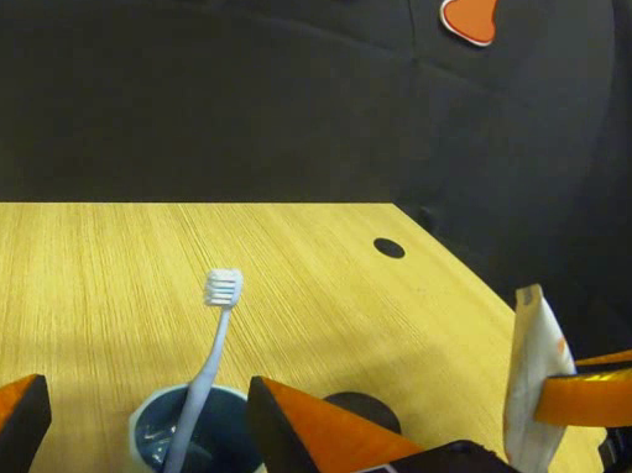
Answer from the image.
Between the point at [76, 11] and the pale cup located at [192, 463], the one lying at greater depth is the point at [76, 11].
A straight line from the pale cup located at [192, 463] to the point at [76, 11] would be 49 centimetres long.
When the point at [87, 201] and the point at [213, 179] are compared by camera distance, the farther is the point at [213, 179].
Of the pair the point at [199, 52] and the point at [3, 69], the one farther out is the point at [199, 52].
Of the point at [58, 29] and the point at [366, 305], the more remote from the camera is the point at [366, 305].
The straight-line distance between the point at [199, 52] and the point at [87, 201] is 27 centimetres.
